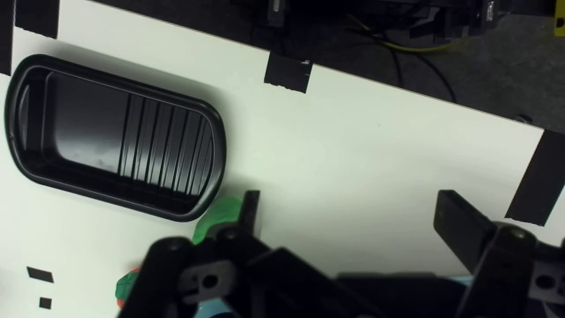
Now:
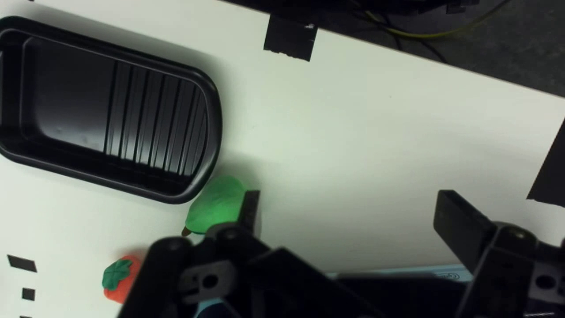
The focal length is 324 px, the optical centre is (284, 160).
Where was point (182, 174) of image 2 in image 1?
[189, 194]
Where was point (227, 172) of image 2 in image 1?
[230, 192]
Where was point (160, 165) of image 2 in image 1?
[169, 185]
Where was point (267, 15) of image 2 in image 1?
[267, 52]
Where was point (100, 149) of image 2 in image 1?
[115, 171]
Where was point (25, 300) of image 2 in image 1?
[42, 309]
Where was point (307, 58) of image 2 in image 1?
[303, 90]
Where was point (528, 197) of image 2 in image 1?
[505, 216]
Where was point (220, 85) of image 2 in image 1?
[224, 115]
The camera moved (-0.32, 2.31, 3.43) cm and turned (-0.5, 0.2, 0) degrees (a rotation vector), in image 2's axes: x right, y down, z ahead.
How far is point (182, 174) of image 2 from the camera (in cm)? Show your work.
Match in image 1: (189, 194)
Lens distortion: small
Corrected for the turn = (189, 194) rotated by (0.5, -0.2, 0) degrees = (188, 191)
Shift in y = 191 - 174 = 17 px
Pixels from centre = 191 - 160 = 31 px
Depth = (focal length * move down - pixels from centre * move ahead) / shift = (324 * 2.31 - 31 * 3.43) / 17 = (748.44 - 106.33) / 17 = 642.11 / 17 = 37.8 cm
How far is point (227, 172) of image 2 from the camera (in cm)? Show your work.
Match in image 1: (230, 192)
Lens distortion: small
Corrected for the turn = (230, 192) rotated by (0.5, -0.2, 0) degrees = (229, 189)
Shift in y = 189 - 172 = 17 px
Pixels from centre = 189 - 160 = 29 px
Depth = (focal length * move down - pixels from centre * move ahead) / shift = (324 * 2.31 - 29 * 3.43) / 17 = (748.44 - 99.47) / 17 = 648.97 / 17 = 38.2 cm
